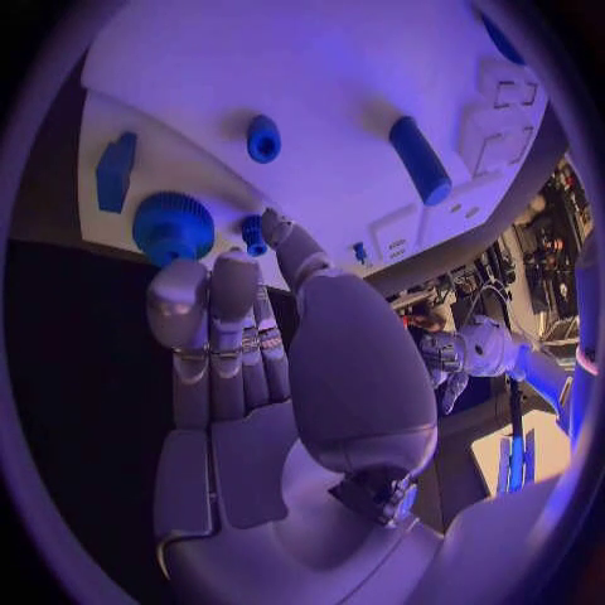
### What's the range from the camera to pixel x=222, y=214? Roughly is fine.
11 centimetres

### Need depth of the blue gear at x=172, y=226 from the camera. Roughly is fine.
8 centimetres

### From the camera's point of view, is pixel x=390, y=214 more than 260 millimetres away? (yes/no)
No

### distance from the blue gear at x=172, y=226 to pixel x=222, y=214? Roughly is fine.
4 centimetres

